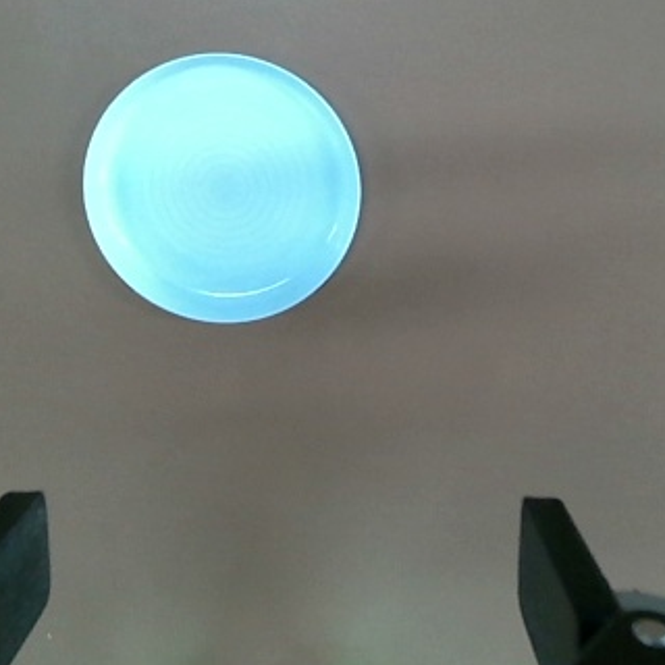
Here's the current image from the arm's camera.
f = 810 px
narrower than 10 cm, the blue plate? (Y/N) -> N
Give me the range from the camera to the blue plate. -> Close to 54.5 cm.
